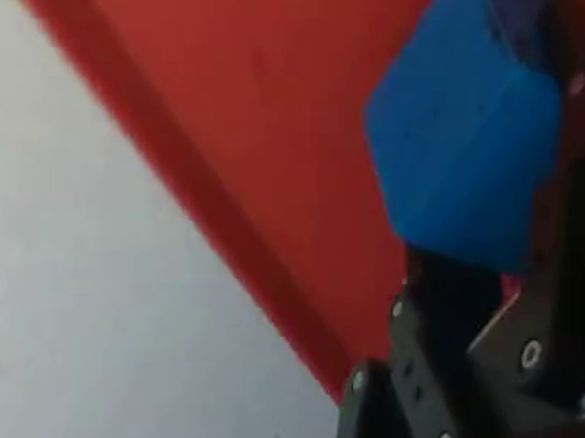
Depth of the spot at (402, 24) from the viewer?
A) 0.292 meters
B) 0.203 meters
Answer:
A
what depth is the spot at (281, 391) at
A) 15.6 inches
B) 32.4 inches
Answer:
A
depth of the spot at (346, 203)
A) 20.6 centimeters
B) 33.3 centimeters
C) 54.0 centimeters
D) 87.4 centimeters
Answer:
B
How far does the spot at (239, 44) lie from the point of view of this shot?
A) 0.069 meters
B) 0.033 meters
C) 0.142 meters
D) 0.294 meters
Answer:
D
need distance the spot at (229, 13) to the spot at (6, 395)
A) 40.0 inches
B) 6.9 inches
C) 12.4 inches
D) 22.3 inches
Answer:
B
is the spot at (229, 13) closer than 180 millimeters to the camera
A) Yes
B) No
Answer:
B
